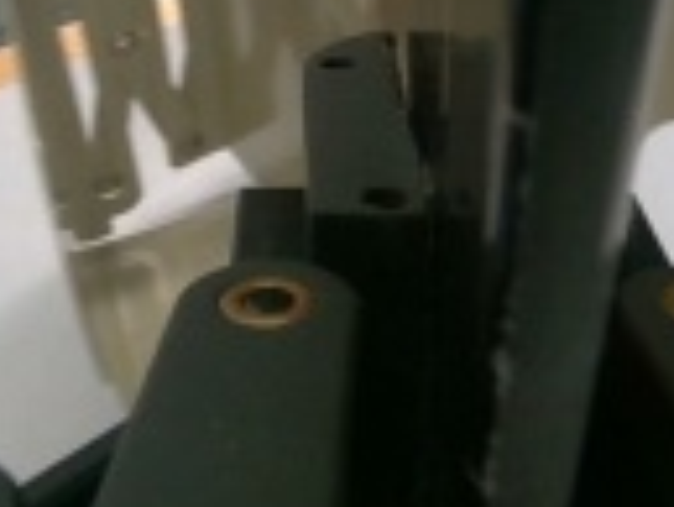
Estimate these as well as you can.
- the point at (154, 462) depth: 6 cm
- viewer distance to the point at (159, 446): 6 cm
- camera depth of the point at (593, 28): 5 cm
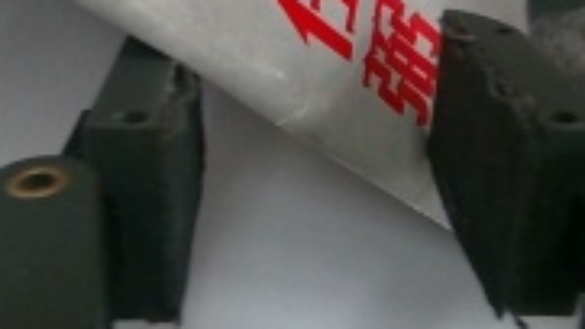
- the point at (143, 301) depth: 8 cm
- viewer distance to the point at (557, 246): 8 cm
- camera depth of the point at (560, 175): 7 cm
